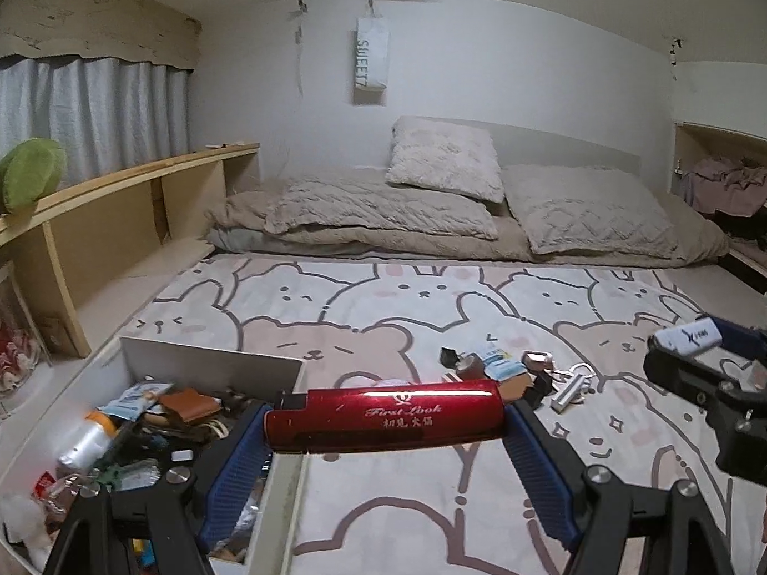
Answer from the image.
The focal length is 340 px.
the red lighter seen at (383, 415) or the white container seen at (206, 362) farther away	white container
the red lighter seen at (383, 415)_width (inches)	0.8
